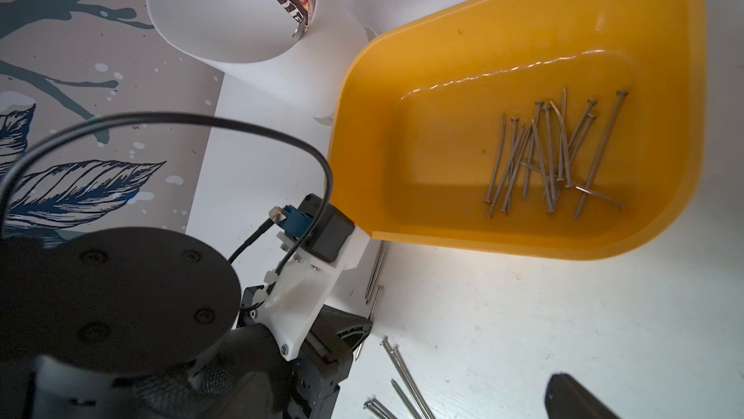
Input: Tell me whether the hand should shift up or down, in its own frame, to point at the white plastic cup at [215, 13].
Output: up
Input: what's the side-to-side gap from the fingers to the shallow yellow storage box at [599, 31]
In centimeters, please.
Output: 13.6 centimeters right
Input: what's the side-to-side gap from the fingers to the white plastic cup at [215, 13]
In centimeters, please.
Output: 18.1 centimeters left
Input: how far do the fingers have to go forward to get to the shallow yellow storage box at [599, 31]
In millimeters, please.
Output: 180 millimeters
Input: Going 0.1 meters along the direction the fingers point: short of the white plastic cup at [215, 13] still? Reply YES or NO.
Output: YES
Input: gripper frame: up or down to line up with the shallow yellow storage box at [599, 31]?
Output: up
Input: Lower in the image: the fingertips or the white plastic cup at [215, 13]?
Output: the fingertips
